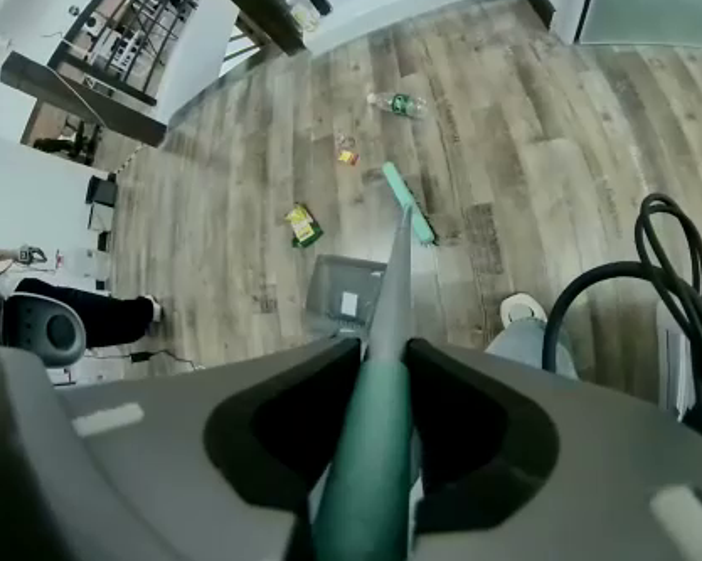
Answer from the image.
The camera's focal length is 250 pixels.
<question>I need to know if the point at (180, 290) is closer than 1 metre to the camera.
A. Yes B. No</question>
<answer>B</answer>
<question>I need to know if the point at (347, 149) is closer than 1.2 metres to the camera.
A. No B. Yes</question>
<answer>B</answer>
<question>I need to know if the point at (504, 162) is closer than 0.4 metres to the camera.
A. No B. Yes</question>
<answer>A</answer>
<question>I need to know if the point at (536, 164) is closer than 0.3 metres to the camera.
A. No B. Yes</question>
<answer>A</answer>
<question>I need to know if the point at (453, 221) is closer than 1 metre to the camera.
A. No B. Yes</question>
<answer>B</answer>
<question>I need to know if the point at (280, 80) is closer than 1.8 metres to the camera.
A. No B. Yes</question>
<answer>B</answer>
